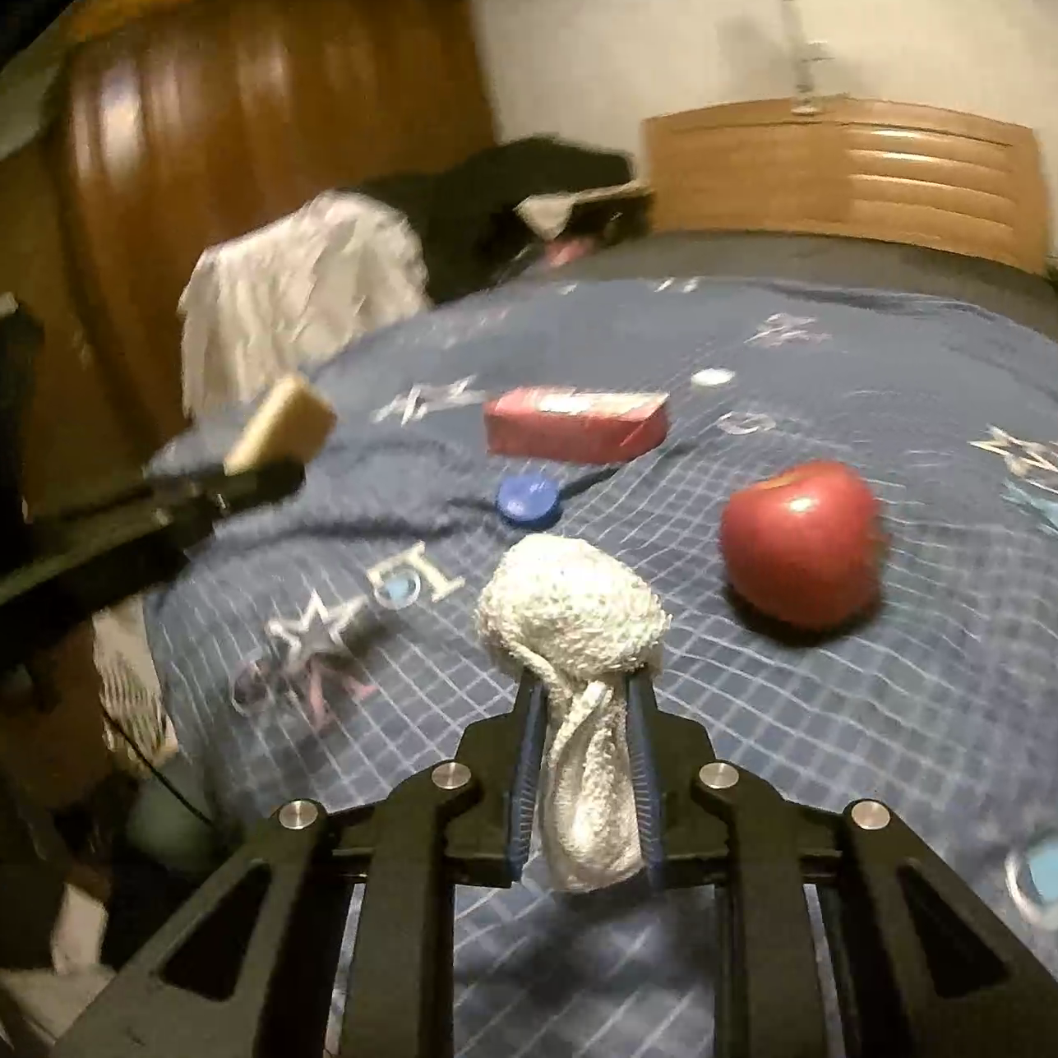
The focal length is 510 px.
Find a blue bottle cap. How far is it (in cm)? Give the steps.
Position in the image: (529, 501)
Edge pixels: (496, 501), (561, 501)
Apparent size = 561 - 496 = 65 px
Physical size ~ 4.1 cm
Depth = focal length * physical size / apparent size = 510 * 4.1 / 65 = 32.2 cm
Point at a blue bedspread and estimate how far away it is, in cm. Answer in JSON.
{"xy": [955, 689], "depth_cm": 16.1}
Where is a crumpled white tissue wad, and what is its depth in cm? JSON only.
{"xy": [574, 615], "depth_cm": 11.5}
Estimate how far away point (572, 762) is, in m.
0.108
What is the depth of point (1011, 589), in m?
0.181
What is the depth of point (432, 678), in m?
0.222
